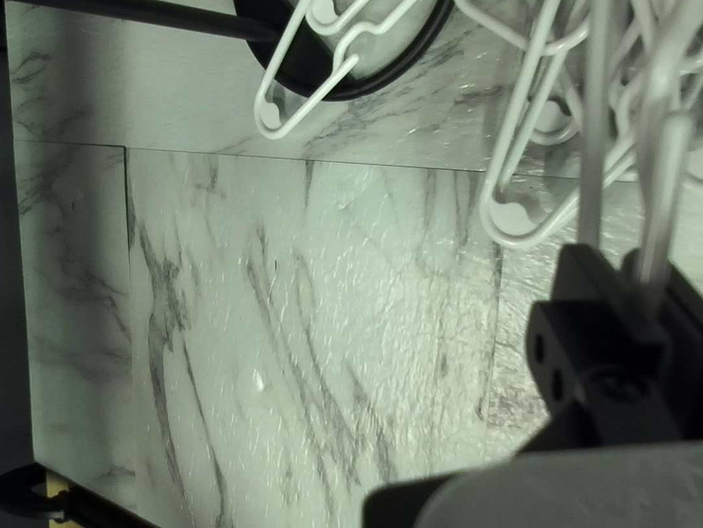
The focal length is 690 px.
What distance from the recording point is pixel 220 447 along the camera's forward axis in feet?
1.686

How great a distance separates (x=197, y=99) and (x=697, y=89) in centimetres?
30.7

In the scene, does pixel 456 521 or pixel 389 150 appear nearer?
pixel 456 521

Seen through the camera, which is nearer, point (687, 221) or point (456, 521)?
point (456, 521)

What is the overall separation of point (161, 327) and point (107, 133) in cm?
15.4

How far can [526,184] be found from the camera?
355mm

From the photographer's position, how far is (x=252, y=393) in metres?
0.487

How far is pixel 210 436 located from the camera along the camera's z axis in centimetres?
51.8

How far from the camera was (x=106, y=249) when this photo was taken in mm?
560

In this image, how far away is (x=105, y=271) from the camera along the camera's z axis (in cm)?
56.6

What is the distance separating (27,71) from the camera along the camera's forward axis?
0.590 metres

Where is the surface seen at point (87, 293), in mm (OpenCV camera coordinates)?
(-222, 25, 584)

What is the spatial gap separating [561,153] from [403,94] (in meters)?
0.093

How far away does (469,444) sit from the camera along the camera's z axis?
392 millimetres

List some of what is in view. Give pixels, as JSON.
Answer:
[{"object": "white hanger", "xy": [658, 219]}]

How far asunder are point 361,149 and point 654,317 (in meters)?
0.292

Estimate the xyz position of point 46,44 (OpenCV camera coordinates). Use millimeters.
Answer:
(-246, -177, 571)

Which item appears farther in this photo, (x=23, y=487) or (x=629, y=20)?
(x=23, y=487)
